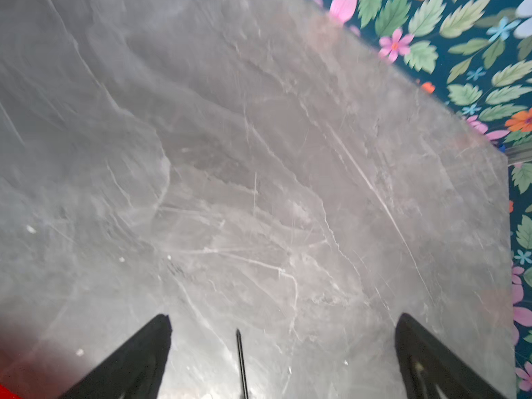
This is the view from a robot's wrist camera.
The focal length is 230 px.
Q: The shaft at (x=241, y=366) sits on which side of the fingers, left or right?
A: left
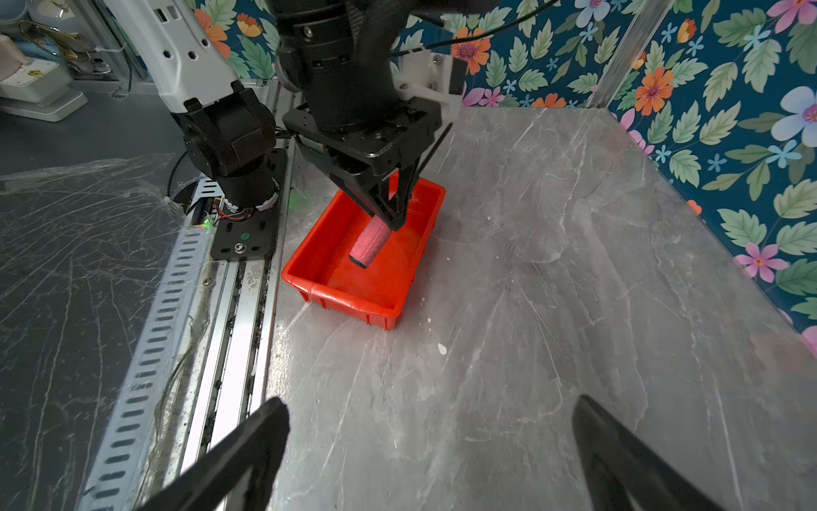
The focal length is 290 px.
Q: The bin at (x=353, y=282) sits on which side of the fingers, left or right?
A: left
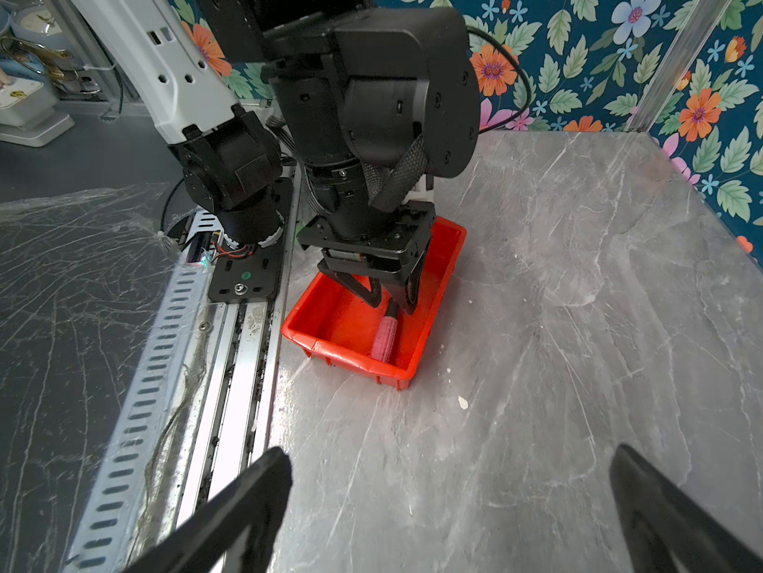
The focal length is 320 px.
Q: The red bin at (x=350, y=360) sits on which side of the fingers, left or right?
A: left
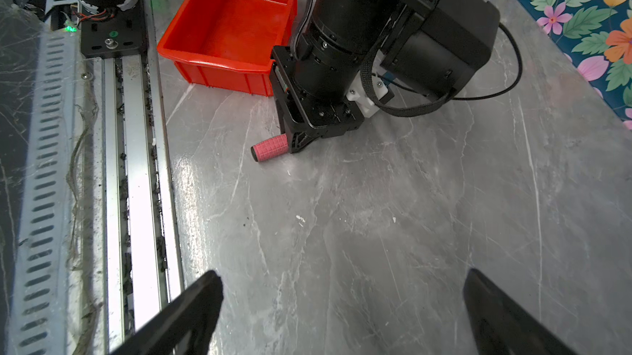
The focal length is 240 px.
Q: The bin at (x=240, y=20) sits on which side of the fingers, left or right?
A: left
